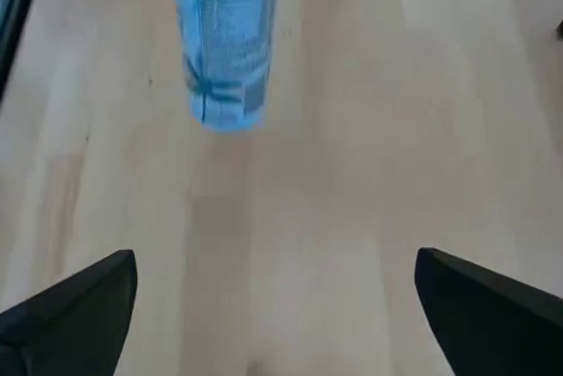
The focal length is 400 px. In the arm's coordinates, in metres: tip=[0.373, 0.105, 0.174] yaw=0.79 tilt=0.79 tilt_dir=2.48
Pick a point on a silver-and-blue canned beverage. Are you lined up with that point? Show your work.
Silver-and-blue canned beverage: pixel (224, 6)
Spot straight below the gripper: (286, 335)
Gap right in the image ~ -0.023 m
Gap up in the image ~ 0.153 m
Image right, in the arm's axes = (cos(yaw), sin(yaw)) = (cos(0.79), sin(0.79)) = (0.704, 0.710)
Image up, in the arm's axes = (-sin(yaw), cos(yaw)) = (-0.710, 0.704)
Move = gap right * image right + gap up * image up = -0.023 * (0.704, 0.710) + 0.153 * (-0.710, 0.704) = (-0.125, 0.091) m
New position = tip + move = (0.373, 0.105) + (-0.125, 0.091) = (0.248, 0.196) m
Length of the move = sqrt((-0.125)**2 + 0.091**2) = 0.155 m
Lined up (within 0.02 m)? 0.155 >= 0.02, so no
